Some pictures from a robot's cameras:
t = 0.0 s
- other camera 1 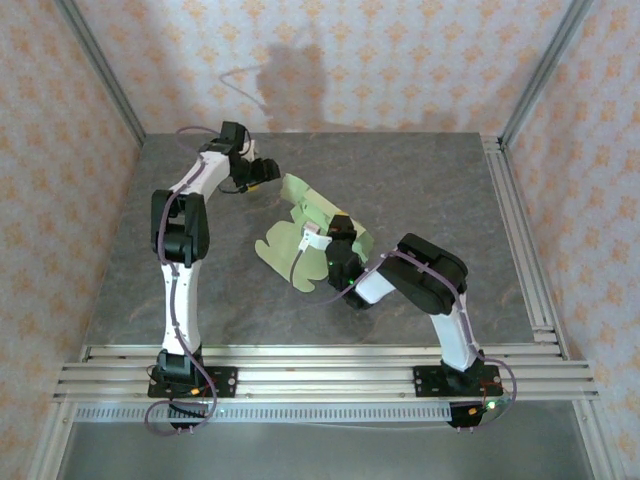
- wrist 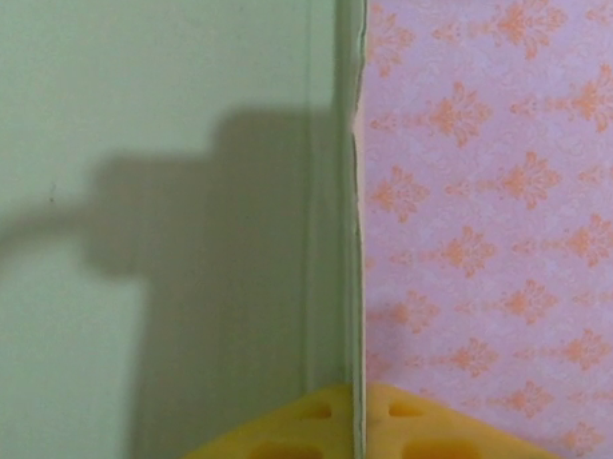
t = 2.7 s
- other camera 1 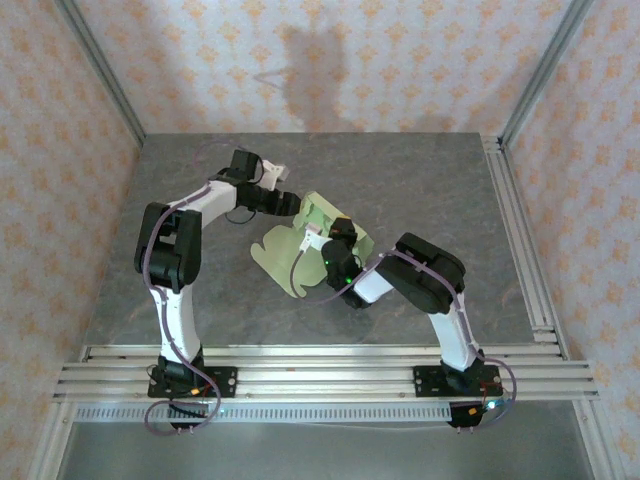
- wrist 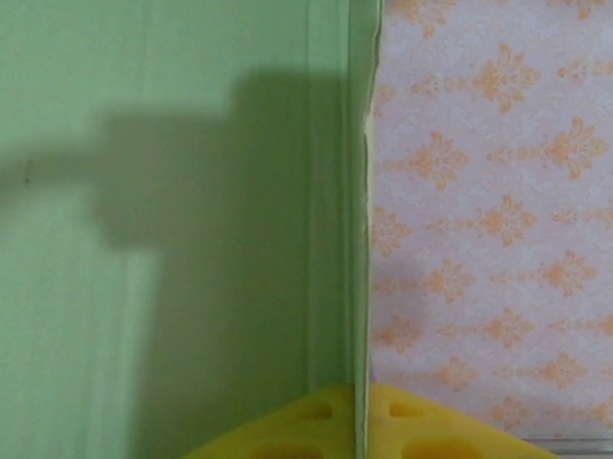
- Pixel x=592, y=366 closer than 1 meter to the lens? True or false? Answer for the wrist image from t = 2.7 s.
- True
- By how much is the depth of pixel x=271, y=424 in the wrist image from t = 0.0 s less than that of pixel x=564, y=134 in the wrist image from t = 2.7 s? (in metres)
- 0.364 meters
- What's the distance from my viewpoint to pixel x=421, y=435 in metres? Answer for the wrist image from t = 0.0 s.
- Approx. 0.073 meters
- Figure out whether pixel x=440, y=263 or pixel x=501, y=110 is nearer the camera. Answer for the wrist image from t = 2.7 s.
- Pixel x=501, y=110
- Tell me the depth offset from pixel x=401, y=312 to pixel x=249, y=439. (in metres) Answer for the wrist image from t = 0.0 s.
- Approx. -0.488 meters
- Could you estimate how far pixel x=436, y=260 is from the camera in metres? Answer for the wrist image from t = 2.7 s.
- Approx. 0.538 meters
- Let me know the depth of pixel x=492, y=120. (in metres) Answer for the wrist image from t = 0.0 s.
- Approx. 0.447 meters
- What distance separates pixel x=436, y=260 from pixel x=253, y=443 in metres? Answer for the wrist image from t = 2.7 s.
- Approx. 0.486 meters
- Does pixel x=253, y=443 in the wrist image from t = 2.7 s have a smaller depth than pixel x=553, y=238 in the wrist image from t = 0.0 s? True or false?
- True
